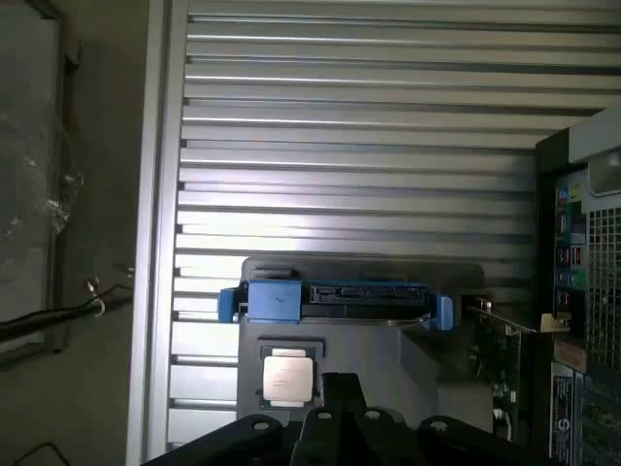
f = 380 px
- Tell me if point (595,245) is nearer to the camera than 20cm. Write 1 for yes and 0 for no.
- 0
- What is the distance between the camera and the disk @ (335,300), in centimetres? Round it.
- Looks like 19cm.
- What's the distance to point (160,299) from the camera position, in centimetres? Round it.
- The depth is 35cm.
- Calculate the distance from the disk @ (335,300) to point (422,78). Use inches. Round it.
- That's roughly 10in.
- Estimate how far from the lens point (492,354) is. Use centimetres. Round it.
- Depth: 28cm.
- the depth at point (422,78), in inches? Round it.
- 14in from the camera.
